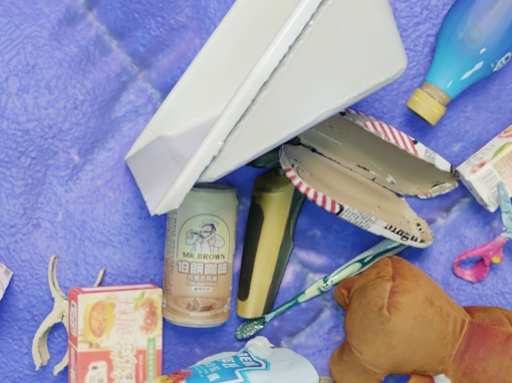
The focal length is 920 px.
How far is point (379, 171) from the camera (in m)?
0.694
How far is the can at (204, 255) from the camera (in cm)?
77.2
